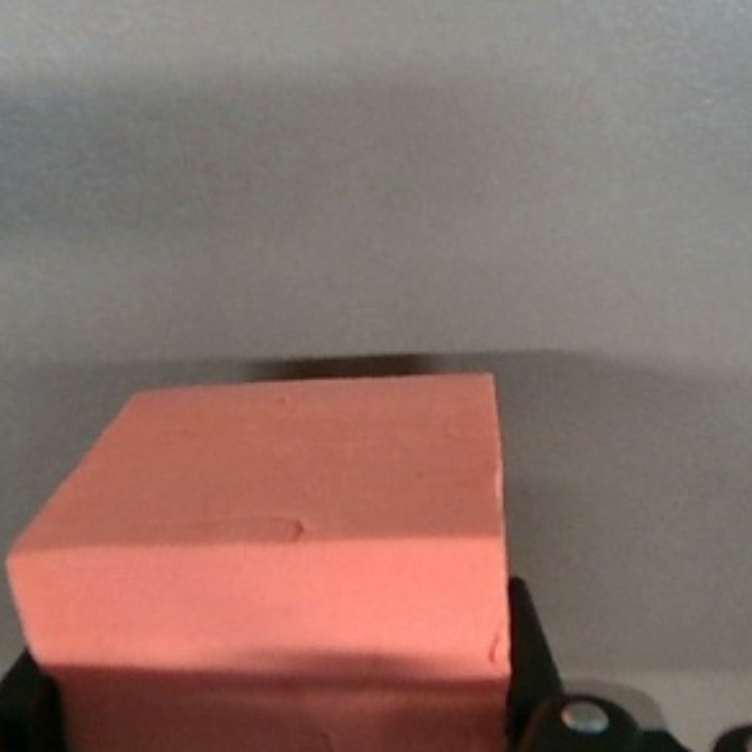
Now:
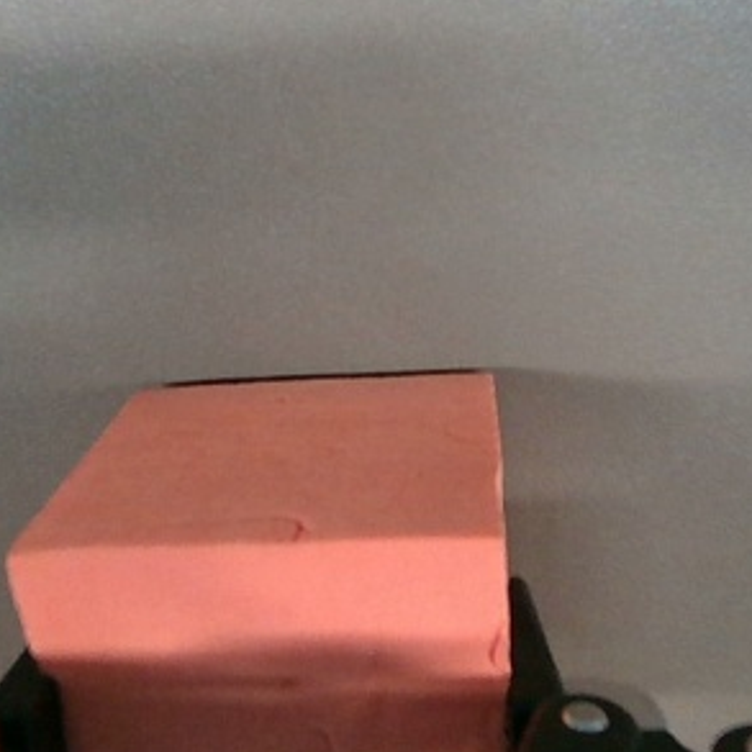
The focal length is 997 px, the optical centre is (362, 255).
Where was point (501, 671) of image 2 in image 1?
on the gripper
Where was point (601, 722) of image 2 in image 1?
on the gripper
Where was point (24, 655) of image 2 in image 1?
on the gripper
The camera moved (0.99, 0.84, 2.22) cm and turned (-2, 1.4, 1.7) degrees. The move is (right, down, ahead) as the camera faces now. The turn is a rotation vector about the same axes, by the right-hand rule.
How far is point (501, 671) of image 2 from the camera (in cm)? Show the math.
Match in image 1: it moves with the camera, so can't triangulate
Depth ~ 12.0 cm
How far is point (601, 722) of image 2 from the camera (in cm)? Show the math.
Match in image 1: it moves with the camera, so can't triangulate
Depth ~ 11.1 cm
